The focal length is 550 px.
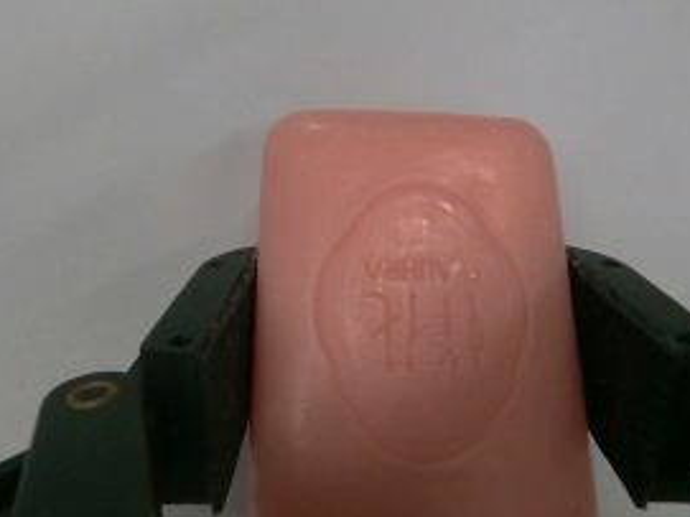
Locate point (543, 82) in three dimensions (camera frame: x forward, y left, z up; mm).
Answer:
(133, -48, 43)

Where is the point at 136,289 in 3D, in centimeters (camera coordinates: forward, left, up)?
(11.4, 4.3, -0.6)

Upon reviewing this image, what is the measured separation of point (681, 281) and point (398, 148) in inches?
2.96

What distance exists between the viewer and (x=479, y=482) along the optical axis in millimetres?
76

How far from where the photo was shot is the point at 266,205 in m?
0.089

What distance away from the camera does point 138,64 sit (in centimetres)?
13.0

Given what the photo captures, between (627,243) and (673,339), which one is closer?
(673,339)

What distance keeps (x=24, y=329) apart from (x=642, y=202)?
0.445ft

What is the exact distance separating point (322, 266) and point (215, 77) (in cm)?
7.0

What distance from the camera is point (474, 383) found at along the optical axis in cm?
7.9

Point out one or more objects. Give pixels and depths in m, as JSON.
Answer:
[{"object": "soap", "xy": [423, 334], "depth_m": 0.080}]

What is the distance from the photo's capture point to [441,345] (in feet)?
0.261

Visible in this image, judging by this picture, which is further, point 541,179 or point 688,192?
point 688,192

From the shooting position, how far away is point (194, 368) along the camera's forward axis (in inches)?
2.62

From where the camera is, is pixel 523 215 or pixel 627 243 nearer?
pixel 523 215

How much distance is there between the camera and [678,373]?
0.066 meters

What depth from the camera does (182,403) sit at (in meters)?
0.068
